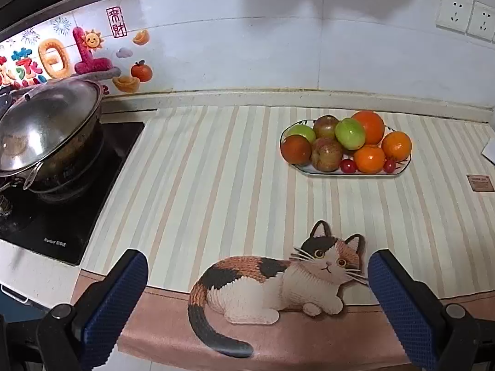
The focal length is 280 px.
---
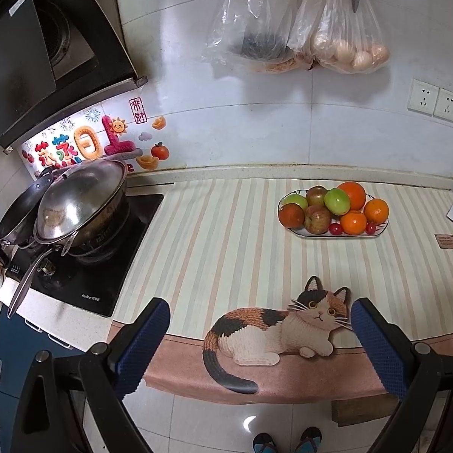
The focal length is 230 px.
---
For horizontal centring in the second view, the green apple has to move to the left.
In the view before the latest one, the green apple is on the right.
